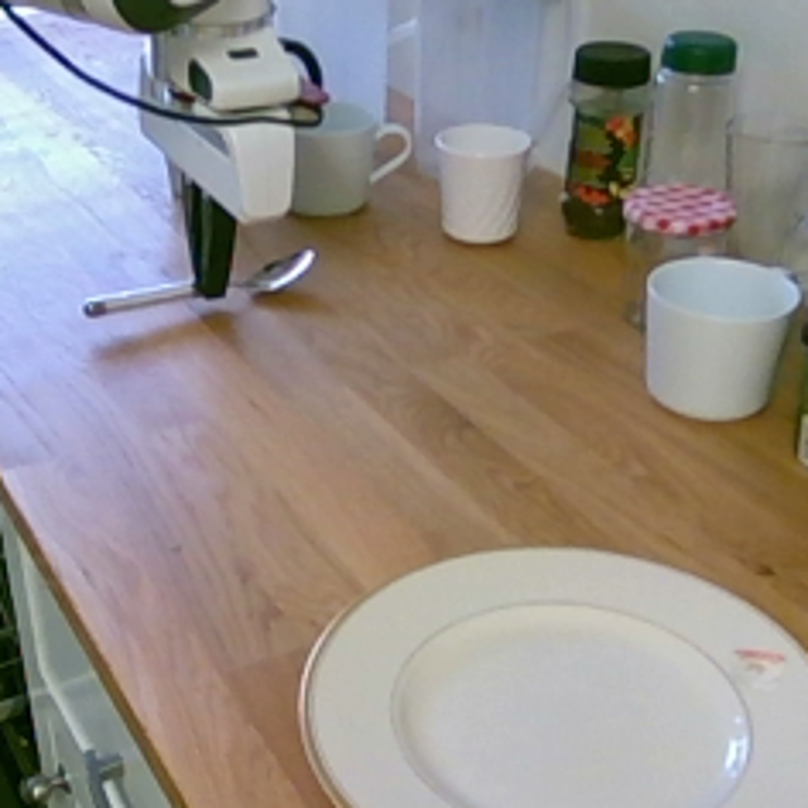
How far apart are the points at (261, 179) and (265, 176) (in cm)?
0.3
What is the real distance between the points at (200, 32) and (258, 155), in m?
0.091
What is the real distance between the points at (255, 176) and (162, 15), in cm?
12.7
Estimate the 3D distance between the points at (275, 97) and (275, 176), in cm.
5.2
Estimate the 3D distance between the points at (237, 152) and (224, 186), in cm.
4.4
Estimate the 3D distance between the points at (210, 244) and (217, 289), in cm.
4.4
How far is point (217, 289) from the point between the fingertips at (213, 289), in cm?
1.2
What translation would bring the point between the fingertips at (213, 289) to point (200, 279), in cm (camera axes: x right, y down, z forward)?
-1.0, -0.7, -0.6
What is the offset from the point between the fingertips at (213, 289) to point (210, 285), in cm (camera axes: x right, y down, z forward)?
-0.1, 0.0, -1.7
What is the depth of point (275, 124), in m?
0.898
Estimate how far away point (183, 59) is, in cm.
89.6
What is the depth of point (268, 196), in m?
0.914
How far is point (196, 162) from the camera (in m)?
0.966
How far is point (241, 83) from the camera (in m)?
0.877
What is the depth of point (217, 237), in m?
1.005
